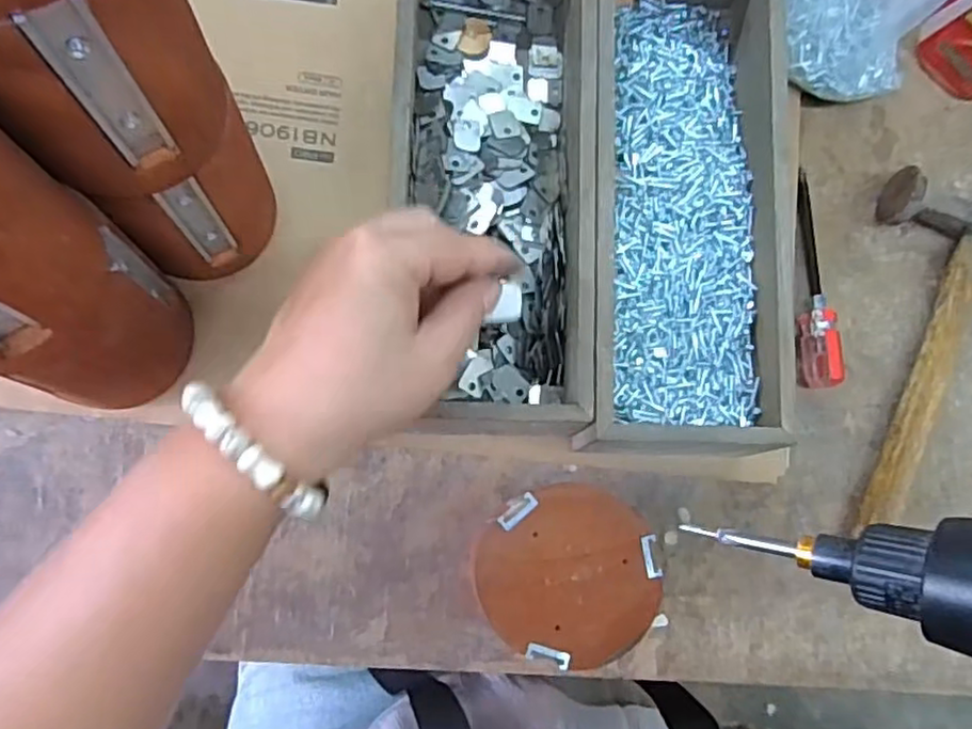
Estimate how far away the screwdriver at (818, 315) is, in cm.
42.0
